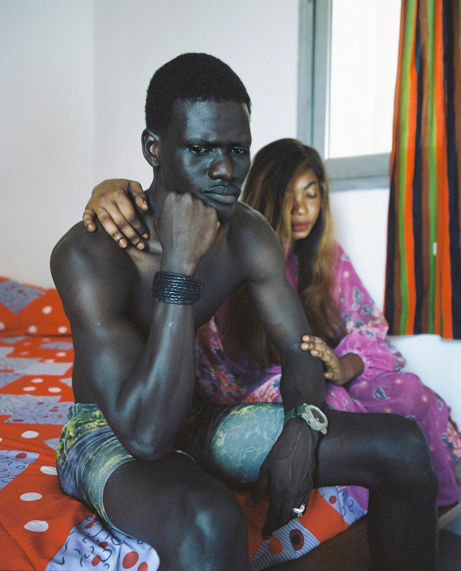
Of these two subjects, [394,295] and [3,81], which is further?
[3,81]

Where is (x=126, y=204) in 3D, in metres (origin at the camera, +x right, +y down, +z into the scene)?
(-0.22, -0.17, 1.04)

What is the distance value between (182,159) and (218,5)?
81.8 inches

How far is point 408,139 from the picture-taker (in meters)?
1.81

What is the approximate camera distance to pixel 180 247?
0.91m

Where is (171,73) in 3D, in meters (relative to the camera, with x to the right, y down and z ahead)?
(-0.12, -0.44, 1.02)

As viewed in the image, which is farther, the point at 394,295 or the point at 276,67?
the point at 276,67

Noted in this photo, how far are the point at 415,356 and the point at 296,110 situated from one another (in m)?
1.22

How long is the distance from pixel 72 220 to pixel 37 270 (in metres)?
0.42

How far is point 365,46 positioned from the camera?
2.09 metres

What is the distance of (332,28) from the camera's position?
86.0 inches

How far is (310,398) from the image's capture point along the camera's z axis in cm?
104

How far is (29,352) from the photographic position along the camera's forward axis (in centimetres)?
242

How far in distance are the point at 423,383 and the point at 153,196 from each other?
137 centimetres

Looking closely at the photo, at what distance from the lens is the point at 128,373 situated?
851 millimetres

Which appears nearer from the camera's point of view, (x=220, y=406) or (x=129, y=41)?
(x=220, y=406)

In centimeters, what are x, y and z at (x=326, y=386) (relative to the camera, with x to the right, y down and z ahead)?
(28, 30, 143)

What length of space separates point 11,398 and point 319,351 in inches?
44.9

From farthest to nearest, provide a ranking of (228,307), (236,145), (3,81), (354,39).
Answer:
(3,81) > (354,39) > (228,307) > (236,145)

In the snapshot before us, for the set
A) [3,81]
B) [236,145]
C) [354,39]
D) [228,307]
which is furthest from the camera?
[3,81]

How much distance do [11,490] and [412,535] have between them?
80cm

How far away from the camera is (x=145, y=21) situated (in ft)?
10.1

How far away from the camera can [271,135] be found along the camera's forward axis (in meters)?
2.36
